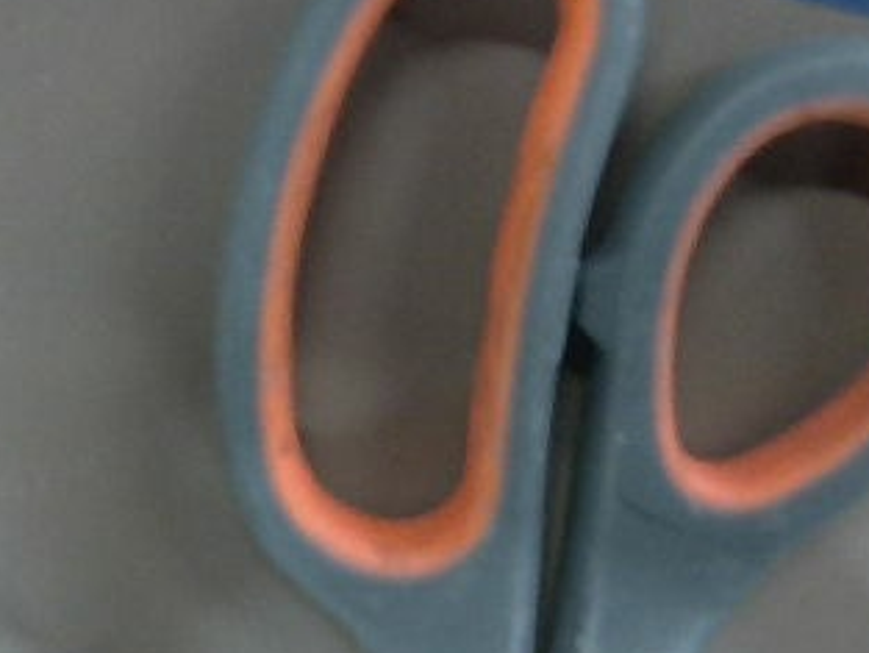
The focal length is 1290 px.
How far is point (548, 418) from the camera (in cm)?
13.4
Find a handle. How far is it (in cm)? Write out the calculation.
Position in the image: (437, 587)
Edges: (219, 343), (551, 396)
Size in pixels = sqrt((551 - 219)^2 + (396 - 343)^2) = 336 px
Real size: about 3.5 cm
Distance from the camera = focal length * real size / size in pixels = 1290 * 3.5 / 336 = 13.4 cm
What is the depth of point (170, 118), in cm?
13.1
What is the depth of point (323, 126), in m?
0.129
